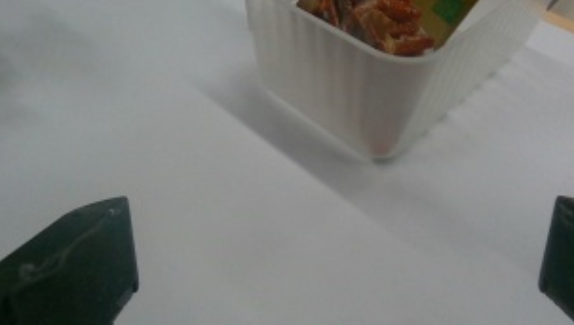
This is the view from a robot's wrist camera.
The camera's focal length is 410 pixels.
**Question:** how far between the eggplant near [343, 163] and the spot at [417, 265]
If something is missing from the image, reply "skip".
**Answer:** skip

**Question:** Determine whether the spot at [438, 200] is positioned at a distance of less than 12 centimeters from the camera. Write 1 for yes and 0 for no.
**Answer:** 0

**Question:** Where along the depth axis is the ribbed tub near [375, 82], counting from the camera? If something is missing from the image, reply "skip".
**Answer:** 22.0 centimeters

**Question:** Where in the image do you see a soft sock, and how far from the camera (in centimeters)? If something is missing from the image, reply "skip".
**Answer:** skip

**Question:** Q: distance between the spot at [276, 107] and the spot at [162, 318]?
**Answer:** 17.1 centimeters

